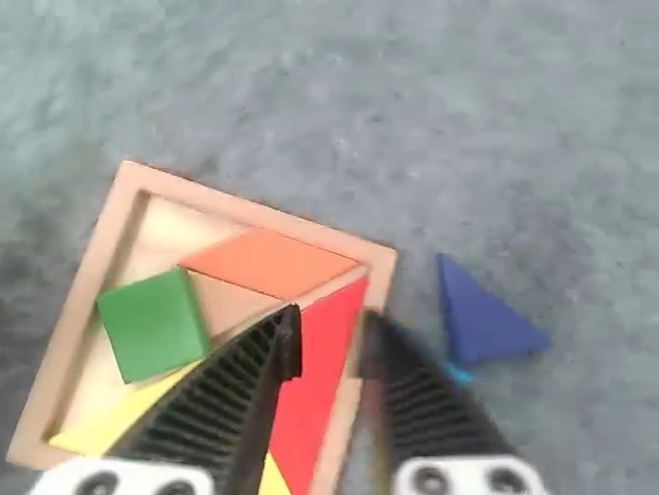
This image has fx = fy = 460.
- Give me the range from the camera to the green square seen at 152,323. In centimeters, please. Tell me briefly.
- I'd estimate 18.2 centimeters.
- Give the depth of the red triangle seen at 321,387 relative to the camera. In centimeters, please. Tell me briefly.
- The camera is 19.3 centimeters from the red triangle seen at 321,387.
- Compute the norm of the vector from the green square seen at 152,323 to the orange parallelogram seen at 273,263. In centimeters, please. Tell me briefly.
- Straight line: 5.2 centimeters.
